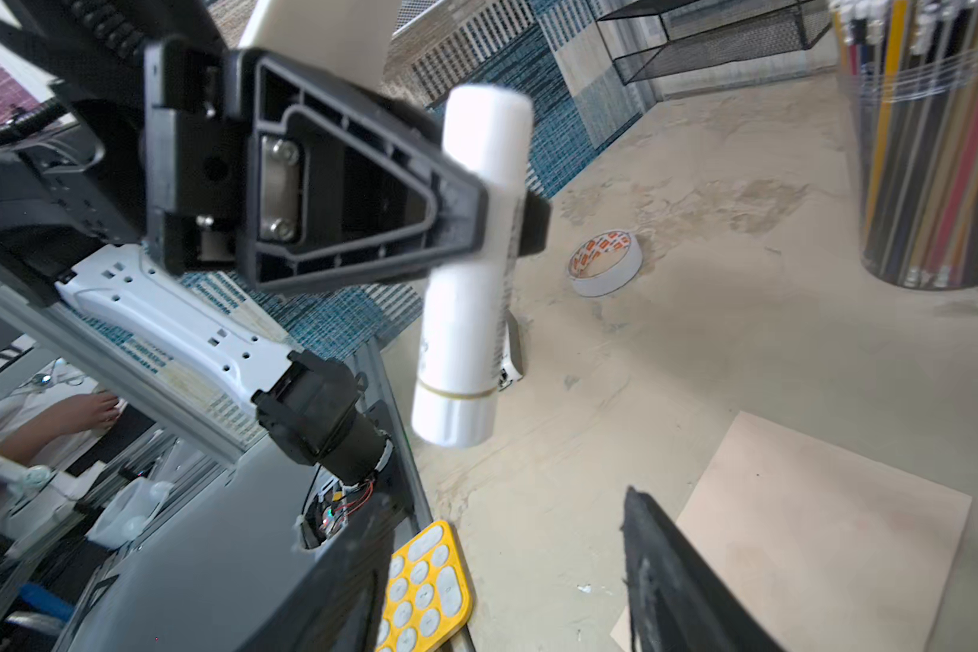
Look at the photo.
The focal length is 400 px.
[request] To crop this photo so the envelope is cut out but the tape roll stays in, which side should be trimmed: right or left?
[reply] right
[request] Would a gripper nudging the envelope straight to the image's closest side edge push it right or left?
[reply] right
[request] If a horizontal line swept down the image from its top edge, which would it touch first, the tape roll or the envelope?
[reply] the tape roll
